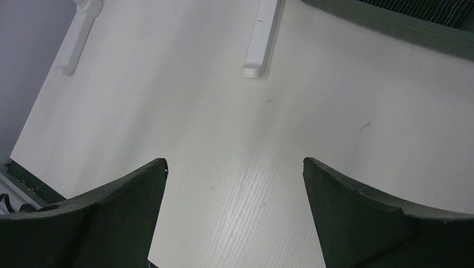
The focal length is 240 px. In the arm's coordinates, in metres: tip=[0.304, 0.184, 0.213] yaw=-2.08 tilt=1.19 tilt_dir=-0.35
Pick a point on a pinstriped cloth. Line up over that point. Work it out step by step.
Pinstriped cloth: at (445, 12)
Spot straight below the gripper: (289, 183)
Gap right in the image ~ 0.194 m
Gap up in the image ~ 0.183 m
Image right, in the arm's axes = (cos(yaw), sin(yaw)) = (cos(-2.08), sin(-2.08)) = (-0.487, -0.873)
Image up, in the arm's axes = (-sin(yaw), cos(yaw)) = (0.873, -0.487)
Move = gap right * image right + gap up * image up = 0.194 * (-0.487, -0.873) + 0.183 * (0.873, -0.487) = (0.065, -0.258) m
Target = tip + move = (0.304, 0.184) + (0.065, -0.258) = (0.369, -0.074) m
Distance to move = sqrt(0.065**2 + (-0.258)**2) = 0.266 m
Lined up before moving (within 0.02 m)? 0.266 >= 0.02, so no
